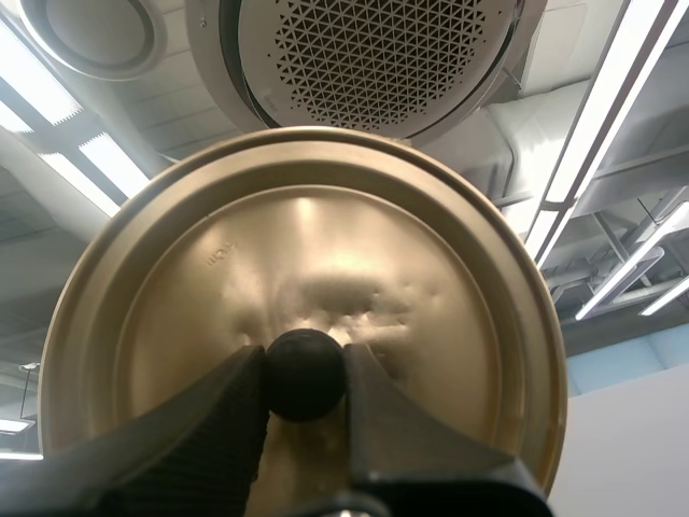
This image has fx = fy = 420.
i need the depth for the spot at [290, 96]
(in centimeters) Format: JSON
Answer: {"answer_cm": 101.1}
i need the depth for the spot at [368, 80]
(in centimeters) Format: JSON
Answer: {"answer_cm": 100.7}
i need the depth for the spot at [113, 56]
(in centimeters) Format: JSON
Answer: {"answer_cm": 95.5}
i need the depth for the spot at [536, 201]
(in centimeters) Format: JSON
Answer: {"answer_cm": 182.9}
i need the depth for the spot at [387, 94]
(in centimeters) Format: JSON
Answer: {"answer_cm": 104.7}
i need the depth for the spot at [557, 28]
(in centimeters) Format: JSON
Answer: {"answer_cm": 148.8}
